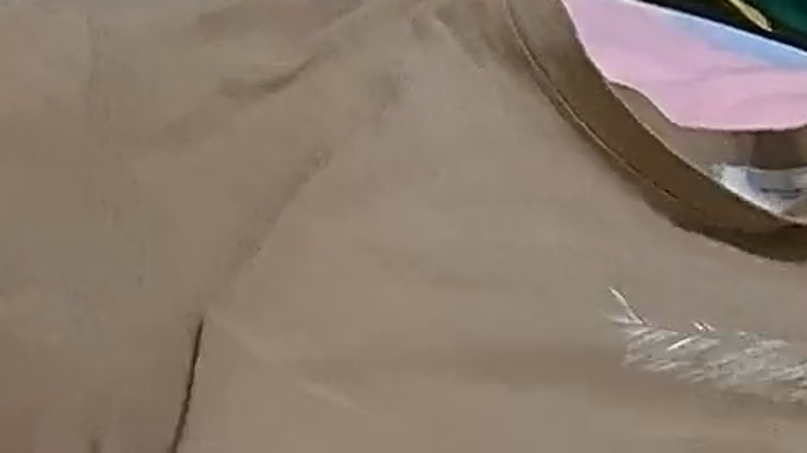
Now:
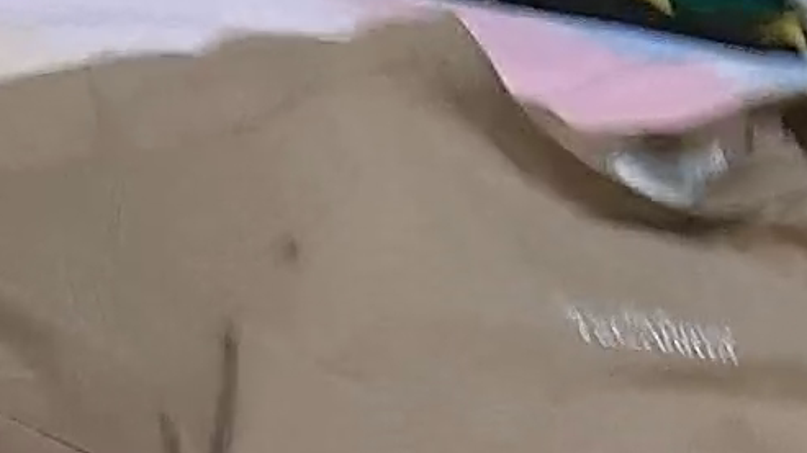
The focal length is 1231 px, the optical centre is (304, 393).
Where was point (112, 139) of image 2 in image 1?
[104, 83]
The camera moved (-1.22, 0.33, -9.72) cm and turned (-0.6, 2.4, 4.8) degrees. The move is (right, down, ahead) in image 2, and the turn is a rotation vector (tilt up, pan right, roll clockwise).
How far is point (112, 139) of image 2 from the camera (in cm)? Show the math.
Same point in image 1: (104, 83)
Lens distortion: too large to triangulate
Estimated depth ≈ 47.5 cm
